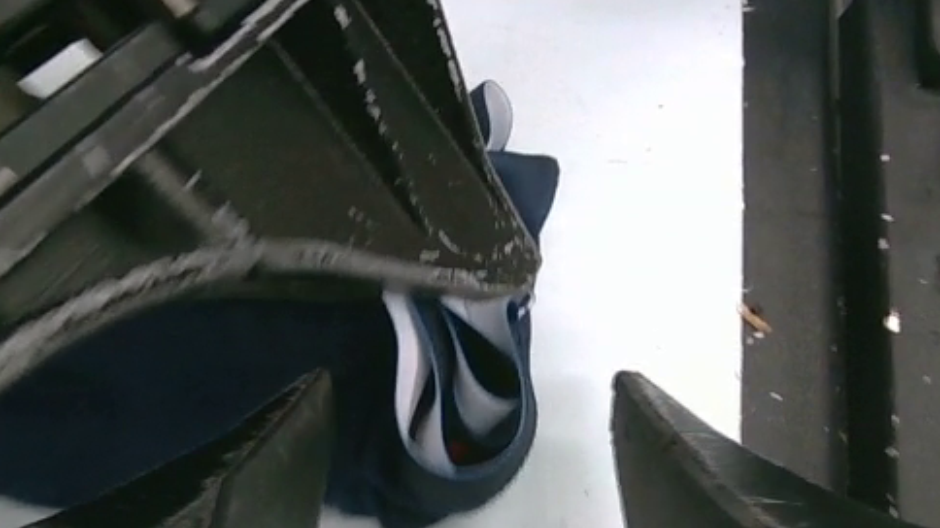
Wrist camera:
1. how far left or right do the fingers have to go to be in line with the underwear at (459,396)
Give it in meters.
left: 0.002
2. Camera distance of the underwear at (459,396)? Give it in meters. Leave out the unit.
0.144
